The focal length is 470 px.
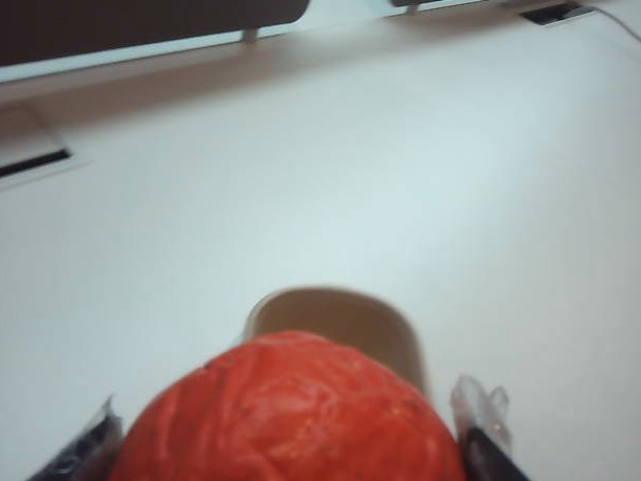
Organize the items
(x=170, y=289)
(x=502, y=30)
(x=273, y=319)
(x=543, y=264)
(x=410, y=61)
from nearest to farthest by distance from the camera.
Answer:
(x=273, y=319) < (x=170, y=289) < (x=543, y=264) < (x=410, y=61) < (x=502, y=30)

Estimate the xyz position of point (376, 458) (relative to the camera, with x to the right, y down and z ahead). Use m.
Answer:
(0.009, 0.036, 0.078)

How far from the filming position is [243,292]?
1.188ft

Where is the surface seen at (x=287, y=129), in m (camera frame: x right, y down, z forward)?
(-0.037, -0.125, 0.539)

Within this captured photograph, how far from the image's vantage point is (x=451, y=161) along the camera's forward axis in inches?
22.26

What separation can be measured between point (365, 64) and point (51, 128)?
438mm

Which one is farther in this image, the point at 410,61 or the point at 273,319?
the point at 410,61

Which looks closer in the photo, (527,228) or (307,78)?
(527,228)

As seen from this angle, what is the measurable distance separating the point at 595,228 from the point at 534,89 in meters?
0.35

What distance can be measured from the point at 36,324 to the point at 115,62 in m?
0.36

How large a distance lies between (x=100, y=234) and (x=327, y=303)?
0.619 feet

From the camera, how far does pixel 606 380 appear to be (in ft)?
1.23

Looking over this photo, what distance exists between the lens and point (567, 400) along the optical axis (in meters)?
0.35

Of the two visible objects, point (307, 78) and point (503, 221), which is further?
point (307, 78)

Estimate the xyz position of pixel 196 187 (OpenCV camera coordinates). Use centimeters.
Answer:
(-11.3, -4.9, 43.6)

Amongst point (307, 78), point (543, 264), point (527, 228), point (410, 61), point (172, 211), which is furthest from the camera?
point (410, 61)

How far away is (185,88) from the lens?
55.2 centimetres

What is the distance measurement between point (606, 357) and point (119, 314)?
0.38m

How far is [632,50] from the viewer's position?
109.7 cm

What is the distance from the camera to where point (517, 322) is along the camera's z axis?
0.40 meters

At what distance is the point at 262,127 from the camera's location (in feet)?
1.74

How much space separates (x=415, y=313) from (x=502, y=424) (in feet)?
0.33

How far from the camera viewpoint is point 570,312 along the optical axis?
0.42 metres
